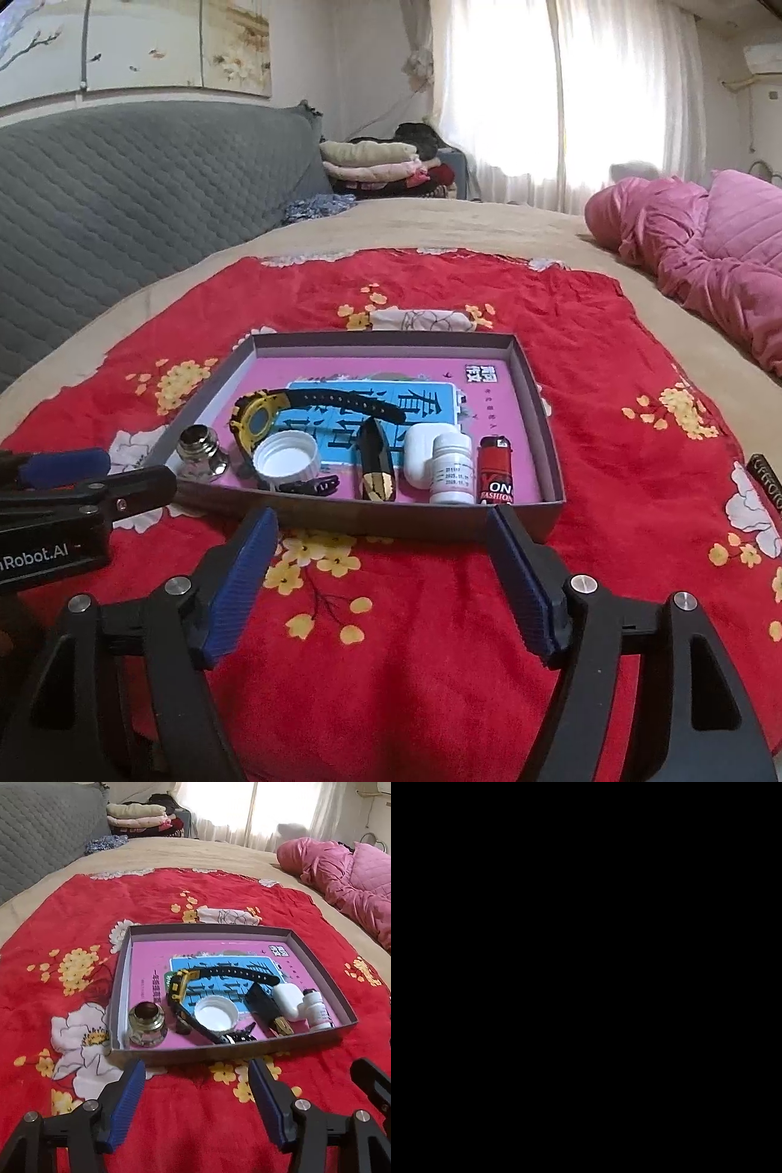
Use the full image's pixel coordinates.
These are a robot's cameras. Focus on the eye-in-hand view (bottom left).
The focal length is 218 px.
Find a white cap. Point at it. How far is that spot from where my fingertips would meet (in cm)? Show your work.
Where the fingertips would meet: pixel (198, 1062), depth: about 13.1 cm
White cap: pixel (216, 1012), depth: about 24.8 cm
Forward = object depth - fingertip depth = 24.8 - 13.1 = 11.7 cm
Right of the fingertips: about 2.1 cm
Down from the fingertips: about -2.8 cm
Straight-line distance = sqrt(forward^2 + right^2 + down^2) = sqrt(11.7^2 + 2.1^2 + (-2.8)^2) = 12.2 cm
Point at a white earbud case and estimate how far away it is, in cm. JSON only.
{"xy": [288, 1001], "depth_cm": 25.6}
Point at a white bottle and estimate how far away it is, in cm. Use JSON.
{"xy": [316, 1010], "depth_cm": 22.4}
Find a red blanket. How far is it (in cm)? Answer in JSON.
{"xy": [200, 1112], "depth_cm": 18.4}
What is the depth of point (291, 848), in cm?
82.5
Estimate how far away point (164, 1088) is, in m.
0.20
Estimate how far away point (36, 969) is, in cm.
25.8
